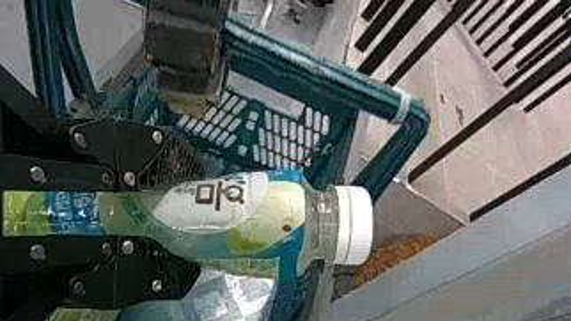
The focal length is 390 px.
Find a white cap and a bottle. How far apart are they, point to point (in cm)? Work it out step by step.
White cap: pixel (348, 250), depth: about 16.3 cm
Bottle: pixel (249, 224), depth: about 15.0 cm
Offset across the image: about 4.1 cm
Depth offset = 16.3 - 15.0 = 1.3 cm
Distance = sqrt(offset across the image^2 + depth offset^2) = sqrt(4.1^2 + 1.3^2) = 4.3 cm
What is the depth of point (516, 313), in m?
0.270
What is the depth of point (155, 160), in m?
0.165
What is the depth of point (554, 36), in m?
2.950
